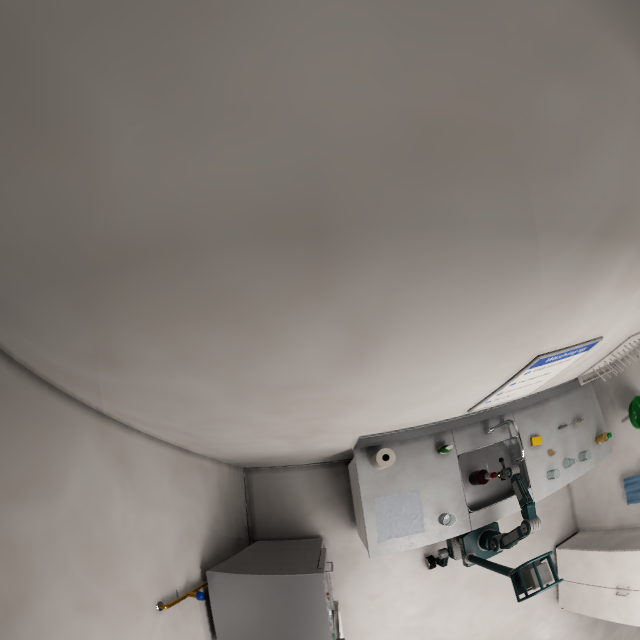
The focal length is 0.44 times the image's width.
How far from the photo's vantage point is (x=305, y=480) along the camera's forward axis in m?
2.332

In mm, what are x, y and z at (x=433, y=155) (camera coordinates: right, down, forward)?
(107, -155, 223)

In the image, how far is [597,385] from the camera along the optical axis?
1757 millimetres

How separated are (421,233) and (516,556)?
3.360 meters

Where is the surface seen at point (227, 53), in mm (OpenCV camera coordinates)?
(-67, -192, 133)

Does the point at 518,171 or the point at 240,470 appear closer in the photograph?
the point at 518,171

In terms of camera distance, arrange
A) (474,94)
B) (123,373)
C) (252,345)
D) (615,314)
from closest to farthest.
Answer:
(474,94)
(252,345)
(123,373)
(615,314)

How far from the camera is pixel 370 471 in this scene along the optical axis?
1.583 metres

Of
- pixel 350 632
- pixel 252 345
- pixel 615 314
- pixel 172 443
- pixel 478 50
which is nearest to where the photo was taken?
pixel 478 50

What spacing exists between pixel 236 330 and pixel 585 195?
22.42 inches

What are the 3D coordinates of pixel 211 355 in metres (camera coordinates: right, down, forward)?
(-0.197, 0.065, 0.490)

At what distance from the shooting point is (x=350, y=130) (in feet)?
0.661

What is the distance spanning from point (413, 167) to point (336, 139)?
80 mm

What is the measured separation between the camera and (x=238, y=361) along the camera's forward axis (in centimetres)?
51.9

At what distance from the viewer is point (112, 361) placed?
1.558ft

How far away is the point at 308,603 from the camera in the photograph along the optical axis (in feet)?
3.040

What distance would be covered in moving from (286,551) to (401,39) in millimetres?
2374

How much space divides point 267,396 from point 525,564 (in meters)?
1.315

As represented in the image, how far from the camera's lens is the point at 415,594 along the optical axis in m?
1.612

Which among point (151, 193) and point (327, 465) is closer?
point (151, 193)

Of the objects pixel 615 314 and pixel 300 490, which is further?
pixel 300 490

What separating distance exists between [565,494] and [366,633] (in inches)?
99.43

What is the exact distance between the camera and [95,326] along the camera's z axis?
37.4 centimetres
